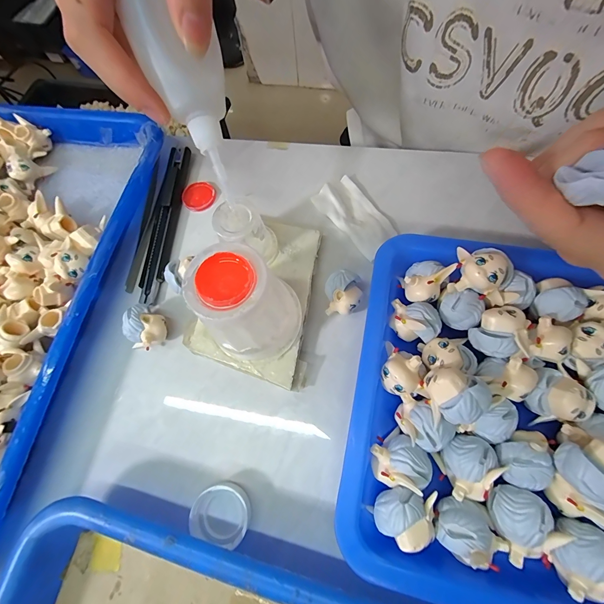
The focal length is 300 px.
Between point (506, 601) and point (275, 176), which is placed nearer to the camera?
point (506, 601)

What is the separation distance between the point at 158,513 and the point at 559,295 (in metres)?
0.248

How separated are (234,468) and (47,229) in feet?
0.675

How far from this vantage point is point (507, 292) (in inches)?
6.43

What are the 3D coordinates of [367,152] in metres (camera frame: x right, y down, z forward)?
(0.052, -0.119, 0.240)

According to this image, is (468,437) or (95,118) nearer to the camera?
(468,437)

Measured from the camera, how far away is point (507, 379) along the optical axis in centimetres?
14.8

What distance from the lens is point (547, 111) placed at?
199mm

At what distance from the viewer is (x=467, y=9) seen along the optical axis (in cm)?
19.4

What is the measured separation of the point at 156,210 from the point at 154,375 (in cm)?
12.5

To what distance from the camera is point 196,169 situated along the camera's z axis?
0.826ft

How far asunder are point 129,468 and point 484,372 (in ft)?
0.683

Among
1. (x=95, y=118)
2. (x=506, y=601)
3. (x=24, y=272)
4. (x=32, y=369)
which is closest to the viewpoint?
(x=506, y=601)

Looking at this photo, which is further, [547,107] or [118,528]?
[547,107]

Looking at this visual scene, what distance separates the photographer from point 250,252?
0.460ft

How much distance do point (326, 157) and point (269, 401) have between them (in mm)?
189

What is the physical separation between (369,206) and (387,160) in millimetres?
47

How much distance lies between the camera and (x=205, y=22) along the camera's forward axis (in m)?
0.144

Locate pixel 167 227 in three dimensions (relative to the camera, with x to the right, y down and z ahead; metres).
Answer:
(-0.101, -0.056, 0.227)

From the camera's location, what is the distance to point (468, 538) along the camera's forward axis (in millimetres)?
130

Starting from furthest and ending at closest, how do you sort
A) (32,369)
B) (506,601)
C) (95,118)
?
(95,118)
(32,369)
(506,601)

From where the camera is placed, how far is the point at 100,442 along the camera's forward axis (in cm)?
18.7

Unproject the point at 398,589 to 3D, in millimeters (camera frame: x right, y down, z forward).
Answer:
(40, 120, 126)
